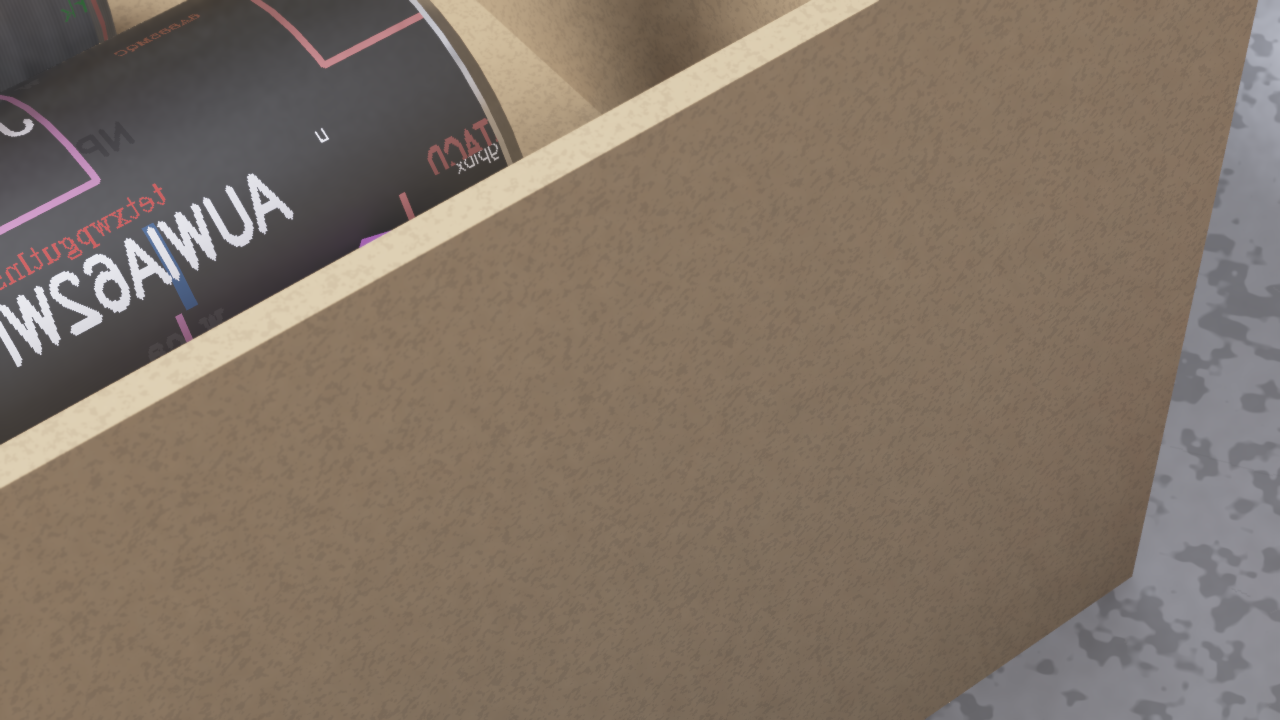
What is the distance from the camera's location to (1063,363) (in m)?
0.442

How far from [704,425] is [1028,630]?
0.417 feet

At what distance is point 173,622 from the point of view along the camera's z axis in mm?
337

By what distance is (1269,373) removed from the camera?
53.8 centimetres

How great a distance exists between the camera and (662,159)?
343 mm

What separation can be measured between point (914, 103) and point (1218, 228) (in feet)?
0.671

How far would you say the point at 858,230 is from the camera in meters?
0.380

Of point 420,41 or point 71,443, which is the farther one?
point 420,41

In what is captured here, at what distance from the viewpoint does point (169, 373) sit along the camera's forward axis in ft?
1.028

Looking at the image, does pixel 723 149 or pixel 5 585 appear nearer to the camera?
pixel 5 585

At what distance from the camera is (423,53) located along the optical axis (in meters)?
0.483

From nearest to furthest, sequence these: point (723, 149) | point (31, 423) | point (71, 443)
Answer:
point (71, 443)
point (723, 149)
point (31, 423)

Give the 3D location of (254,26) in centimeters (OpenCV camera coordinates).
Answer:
(-6.1, -5.3, 48.3)

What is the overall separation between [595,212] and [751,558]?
9.0 centimetres

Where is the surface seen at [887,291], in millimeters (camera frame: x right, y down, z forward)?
(32, -9, 395)

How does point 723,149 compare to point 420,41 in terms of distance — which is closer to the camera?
point 723,149

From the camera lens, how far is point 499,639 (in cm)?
38.6

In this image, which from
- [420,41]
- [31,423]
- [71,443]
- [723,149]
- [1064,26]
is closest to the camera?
[71,443]

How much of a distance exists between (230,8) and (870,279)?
0.471ft

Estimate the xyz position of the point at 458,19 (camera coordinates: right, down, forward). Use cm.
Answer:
(-3.5, -6.6, 59.2)

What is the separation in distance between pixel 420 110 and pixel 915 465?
0.103m

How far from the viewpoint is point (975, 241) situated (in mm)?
402

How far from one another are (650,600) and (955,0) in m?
0.094
